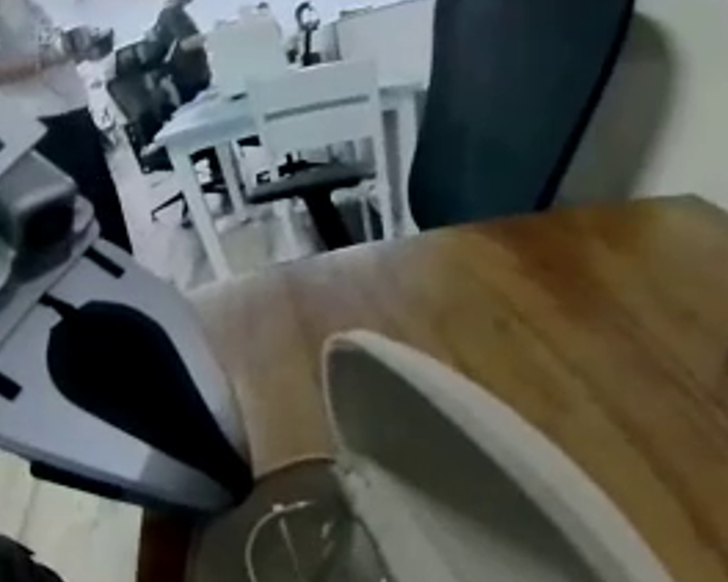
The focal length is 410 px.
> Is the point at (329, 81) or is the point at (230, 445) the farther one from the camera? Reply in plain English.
The point at (329, 81), by depth.
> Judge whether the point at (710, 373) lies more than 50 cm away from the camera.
no
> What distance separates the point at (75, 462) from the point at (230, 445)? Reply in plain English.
It's about 5.7 cm.
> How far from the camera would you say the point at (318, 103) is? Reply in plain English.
Its depth is about 121.4 cm.
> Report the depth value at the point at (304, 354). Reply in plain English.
Depth: 27.1 cm.
